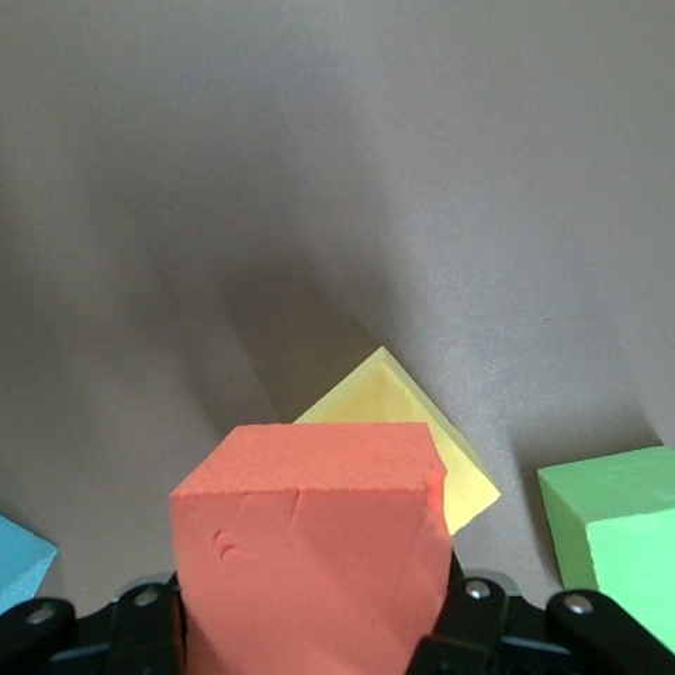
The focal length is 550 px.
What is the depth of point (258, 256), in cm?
23.9
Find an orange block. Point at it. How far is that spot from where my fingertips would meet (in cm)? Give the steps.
Where the fingertips would meet: pixel (327, 537), depth ~ 16.4 cm
Orange block: pixel (311, 540), depth ~ 11.0 cm
Ahead = object depth - fingertip depth = 11.0 - 16.4 = -5.4 cm
Right of the fingertips ~ 0.0 cm
Down from the fingertips ~ -1.9 cm
Total distance = sqrt(ahead**2 + right**2 + down**2) = sqrt((-5.4)**2 + 0.0**2 + (-1.9)**2) = 5.7 cm
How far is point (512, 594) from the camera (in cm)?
11.6
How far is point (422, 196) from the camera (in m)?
0.235
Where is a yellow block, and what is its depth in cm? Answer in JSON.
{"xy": [377, 393], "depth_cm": 19.9}
